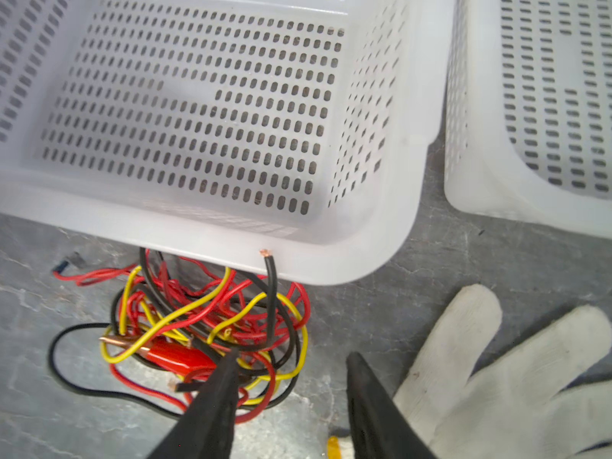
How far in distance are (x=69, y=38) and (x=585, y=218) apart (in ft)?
1.296

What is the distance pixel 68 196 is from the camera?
0.102 metres

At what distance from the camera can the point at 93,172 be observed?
211mm

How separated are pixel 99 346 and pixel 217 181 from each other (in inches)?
5.80

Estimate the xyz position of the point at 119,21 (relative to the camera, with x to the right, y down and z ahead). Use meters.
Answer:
(-0.188, -0.196, 0.242)

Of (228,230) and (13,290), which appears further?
(13,290)

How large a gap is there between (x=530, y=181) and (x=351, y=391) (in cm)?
9.5

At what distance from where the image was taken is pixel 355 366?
0.081m

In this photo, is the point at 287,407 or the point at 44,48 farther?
the point at 44,48

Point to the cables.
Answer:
(199, 318)

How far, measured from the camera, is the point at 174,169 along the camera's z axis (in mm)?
209

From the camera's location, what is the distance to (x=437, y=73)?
0.353 ft

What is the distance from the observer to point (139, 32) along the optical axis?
23.6 centimetres

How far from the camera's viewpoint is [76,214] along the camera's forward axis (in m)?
0.101

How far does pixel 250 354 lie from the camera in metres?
0.145

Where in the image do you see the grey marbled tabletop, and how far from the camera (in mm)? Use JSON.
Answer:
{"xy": [0, 318], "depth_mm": 194}

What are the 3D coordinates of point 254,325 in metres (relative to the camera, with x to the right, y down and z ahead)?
(-0.032, 0.055, 0.158)

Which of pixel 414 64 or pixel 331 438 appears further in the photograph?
pixel 331 438

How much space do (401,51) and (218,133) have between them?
155 mm
